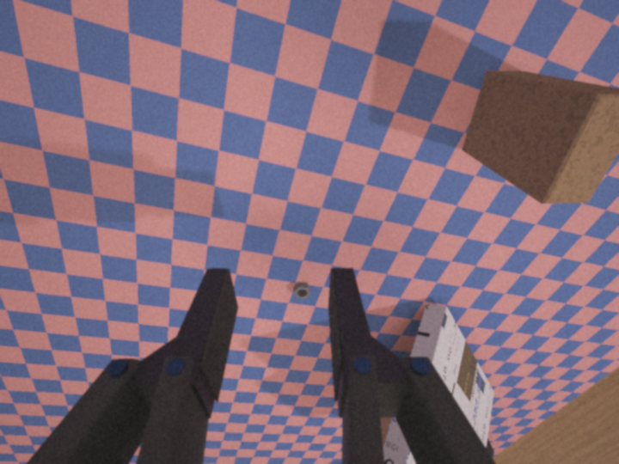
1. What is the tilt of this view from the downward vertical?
34°.
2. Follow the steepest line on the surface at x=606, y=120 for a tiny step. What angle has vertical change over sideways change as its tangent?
0°.
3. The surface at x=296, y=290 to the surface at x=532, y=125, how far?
5.6 in.
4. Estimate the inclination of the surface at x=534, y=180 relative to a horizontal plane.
90°.
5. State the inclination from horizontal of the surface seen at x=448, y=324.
52°.
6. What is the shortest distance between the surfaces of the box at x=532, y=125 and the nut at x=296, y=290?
4.5 in.
